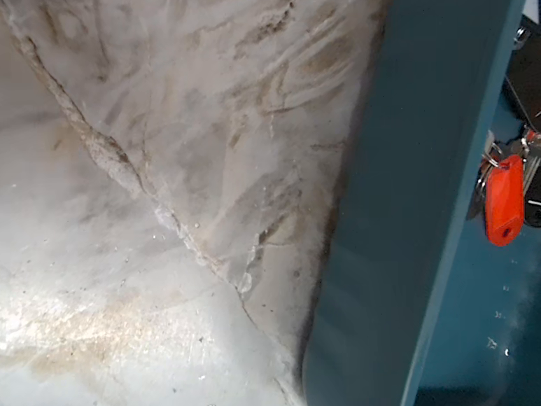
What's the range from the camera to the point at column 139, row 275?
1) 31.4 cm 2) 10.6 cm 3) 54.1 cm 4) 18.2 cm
4
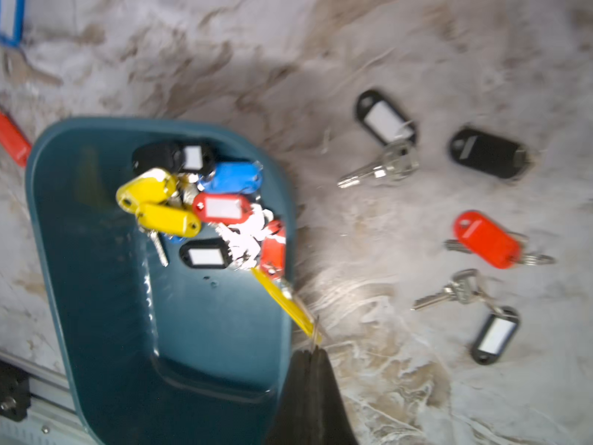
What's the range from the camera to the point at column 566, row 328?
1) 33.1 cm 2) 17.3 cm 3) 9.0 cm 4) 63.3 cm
2
